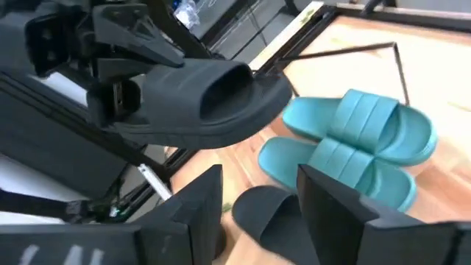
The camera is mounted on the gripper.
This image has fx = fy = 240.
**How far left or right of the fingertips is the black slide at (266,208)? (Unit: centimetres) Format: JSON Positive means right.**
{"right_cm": 2.9}

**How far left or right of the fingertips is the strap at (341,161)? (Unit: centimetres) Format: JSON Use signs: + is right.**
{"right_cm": 13.2}

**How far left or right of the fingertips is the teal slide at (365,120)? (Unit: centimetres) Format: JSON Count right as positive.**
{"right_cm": 17.4}

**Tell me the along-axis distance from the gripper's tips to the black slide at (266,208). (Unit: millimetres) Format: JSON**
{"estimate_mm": 206}

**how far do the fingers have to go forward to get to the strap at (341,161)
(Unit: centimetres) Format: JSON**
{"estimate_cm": 20.5}

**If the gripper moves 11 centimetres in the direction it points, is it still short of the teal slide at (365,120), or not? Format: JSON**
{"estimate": true}

